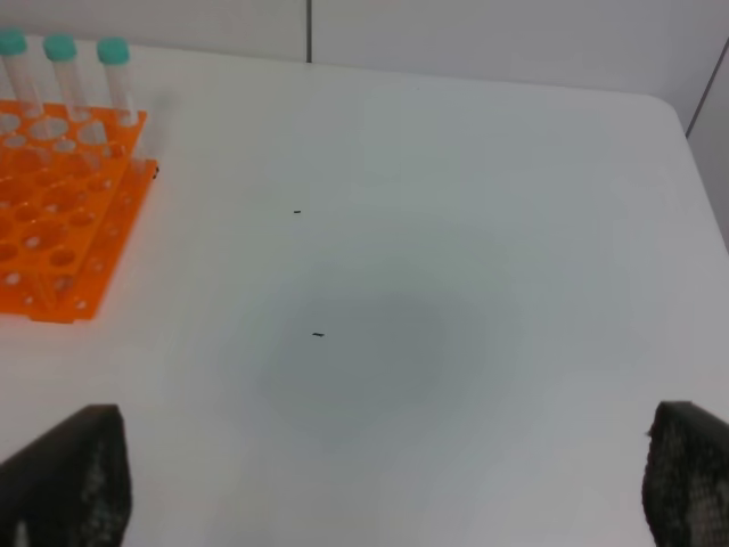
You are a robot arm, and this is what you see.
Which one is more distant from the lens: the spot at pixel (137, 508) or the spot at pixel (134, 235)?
the spot at pixel (134, 235)

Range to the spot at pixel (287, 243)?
526 mm

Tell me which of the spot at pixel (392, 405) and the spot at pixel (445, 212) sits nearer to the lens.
the spot at pixel (392, 405)

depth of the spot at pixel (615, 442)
430 mm

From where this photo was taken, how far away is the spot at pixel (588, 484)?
411 mm

